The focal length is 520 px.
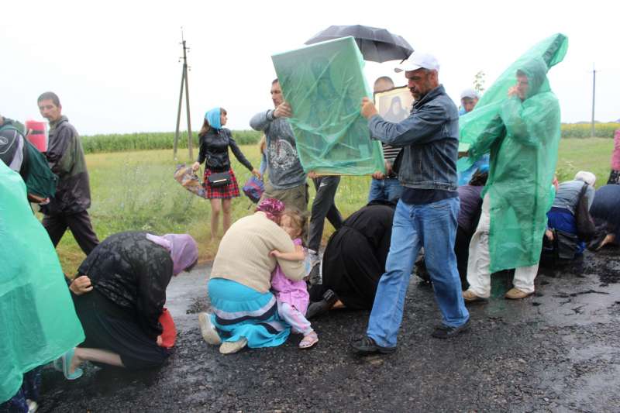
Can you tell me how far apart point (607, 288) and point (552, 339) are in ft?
5.32

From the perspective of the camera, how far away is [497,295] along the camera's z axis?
4.96 m

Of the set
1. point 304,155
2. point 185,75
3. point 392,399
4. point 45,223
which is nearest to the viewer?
point 392,399

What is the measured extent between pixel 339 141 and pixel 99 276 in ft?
6.88

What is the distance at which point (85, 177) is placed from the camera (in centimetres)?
555

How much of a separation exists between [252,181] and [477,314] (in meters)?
3.13

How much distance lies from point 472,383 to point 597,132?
58.0m

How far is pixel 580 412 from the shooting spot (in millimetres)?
2893

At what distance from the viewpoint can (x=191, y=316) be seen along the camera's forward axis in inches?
183

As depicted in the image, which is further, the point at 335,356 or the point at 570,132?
the point at 570,132

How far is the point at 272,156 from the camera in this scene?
5.30 metres

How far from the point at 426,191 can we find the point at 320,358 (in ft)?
4.61

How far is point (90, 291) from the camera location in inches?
136

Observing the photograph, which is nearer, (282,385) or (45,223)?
(282,385)

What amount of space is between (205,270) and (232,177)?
1599mm

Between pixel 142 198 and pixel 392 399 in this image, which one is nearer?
pixel 392 399

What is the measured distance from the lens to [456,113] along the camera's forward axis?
3.62 m

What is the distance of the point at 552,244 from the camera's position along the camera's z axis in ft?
18.7

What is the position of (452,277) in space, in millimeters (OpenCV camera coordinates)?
(1055, 526, 3826)

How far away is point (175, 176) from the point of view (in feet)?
22.5

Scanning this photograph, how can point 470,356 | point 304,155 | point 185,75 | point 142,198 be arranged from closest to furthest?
1. point 470,356
2. point 304,155
3. point 142,198
4. point 185,75

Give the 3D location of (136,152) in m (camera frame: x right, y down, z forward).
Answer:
(-10.59, -3.30, 31.56)

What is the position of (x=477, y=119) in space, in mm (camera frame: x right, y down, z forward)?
(1539, -796, 4754)
